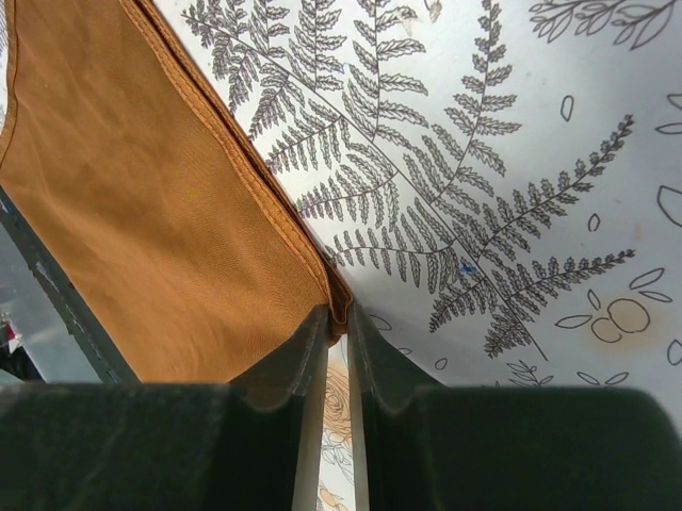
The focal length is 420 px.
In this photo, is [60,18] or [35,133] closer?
[60,18]

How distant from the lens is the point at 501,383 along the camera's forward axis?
0.411 ft

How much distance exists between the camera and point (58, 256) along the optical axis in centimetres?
31.9

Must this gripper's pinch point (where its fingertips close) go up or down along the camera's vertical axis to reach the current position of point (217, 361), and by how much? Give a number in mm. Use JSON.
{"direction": "down", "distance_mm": 37}

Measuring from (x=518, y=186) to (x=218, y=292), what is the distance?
0.480 ft

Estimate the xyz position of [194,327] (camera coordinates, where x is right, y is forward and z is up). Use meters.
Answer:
(-0.083, 0.236, -0.038)

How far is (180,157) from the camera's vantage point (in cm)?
18.1

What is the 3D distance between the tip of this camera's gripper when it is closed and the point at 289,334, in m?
0.039

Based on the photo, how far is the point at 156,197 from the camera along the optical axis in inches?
8.22

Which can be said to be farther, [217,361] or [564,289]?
[217,361]

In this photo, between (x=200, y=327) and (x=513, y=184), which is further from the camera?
(x=200, y=327)

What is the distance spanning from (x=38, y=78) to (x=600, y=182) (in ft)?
0.954

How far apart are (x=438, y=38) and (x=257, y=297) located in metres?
0.124

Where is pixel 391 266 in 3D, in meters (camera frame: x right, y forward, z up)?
(0.016, 0.134, -0.002)

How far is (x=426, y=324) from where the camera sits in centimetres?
13.4

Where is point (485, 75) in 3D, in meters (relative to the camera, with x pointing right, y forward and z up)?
(0.033, 0.095, 0.042)

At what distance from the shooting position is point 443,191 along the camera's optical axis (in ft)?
0.369

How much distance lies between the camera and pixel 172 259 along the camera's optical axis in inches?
8.51

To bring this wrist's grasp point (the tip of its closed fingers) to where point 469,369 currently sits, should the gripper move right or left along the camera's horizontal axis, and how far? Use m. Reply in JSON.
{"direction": "right", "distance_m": 0.041}

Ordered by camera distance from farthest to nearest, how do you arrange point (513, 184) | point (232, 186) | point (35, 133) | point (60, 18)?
point (35, 133) > point (60, 18) > point (232, 186) > point (513, 184)

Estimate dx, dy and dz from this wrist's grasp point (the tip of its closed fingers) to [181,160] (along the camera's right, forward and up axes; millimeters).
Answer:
(-68, 33, 63)

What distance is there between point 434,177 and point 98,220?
0.225 m

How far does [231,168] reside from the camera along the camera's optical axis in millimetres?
163

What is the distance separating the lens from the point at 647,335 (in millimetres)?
95

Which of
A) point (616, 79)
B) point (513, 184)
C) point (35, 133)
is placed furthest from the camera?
point (35, 133)

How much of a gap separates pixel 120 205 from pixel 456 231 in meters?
0.198

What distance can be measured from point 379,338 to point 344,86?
0.233ft
